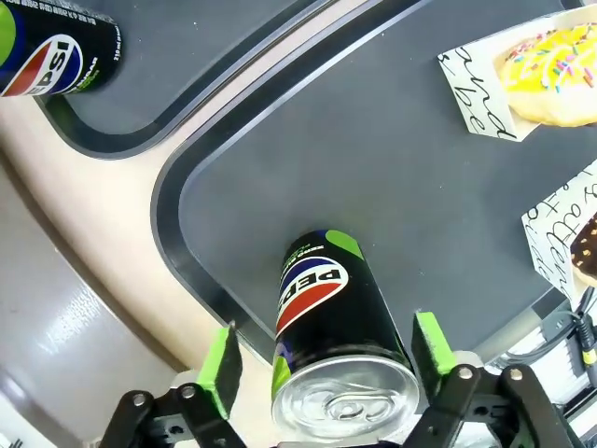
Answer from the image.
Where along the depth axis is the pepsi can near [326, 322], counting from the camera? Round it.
about 5 in
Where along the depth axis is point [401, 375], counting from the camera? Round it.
about 4 in
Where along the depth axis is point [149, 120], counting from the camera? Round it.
about 7 in
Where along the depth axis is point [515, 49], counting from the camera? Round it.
about 5 in
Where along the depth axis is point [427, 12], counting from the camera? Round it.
about 6 in
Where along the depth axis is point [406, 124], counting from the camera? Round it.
about 7 in
